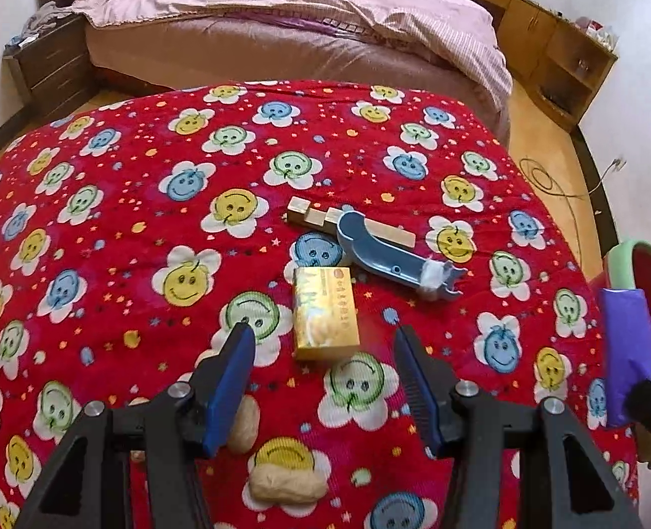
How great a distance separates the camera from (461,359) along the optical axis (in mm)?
146

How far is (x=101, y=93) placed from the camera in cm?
115.5

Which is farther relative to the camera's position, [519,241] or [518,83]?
[518,83]

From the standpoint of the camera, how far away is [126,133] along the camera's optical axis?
0.21 metres

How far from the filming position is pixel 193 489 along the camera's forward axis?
47mm

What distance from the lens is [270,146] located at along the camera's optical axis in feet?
0.70

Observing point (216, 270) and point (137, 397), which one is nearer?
point (137, 397)

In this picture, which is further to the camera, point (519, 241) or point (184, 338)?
point (519, 241)

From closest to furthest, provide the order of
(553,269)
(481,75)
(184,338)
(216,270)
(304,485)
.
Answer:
(304,485) → (184,338) → (216,270) → (553,269) → (481,75)

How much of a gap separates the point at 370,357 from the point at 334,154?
5.70 inches

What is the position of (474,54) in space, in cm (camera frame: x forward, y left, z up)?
(54.4, -35.3, 49.2)

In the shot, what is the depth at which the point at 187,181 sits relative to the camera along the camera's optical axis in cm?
18.5

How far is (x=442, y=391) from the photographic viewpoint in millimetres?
78

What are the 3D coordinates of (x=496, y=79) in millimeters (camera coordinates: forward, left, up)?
(564, -415, 444)

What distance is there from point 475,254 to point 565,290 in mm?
82

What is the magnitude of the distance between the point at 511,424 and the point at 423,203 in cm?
16.5

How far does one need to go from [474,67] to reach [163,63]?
1.07 m

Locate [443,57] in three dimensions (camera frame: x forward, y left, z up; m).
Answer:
(0.578, -0.283, 0.492)

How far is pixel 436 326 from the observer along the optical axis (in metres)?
0.15

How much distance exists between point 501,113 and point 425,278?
0.71m

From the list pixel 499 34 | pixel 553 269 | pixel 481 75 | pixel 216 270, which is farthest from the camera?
pixel 499 34

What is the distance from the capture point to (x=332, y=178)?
0.20 metres

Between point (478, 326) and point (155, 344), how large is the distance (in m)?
0.17
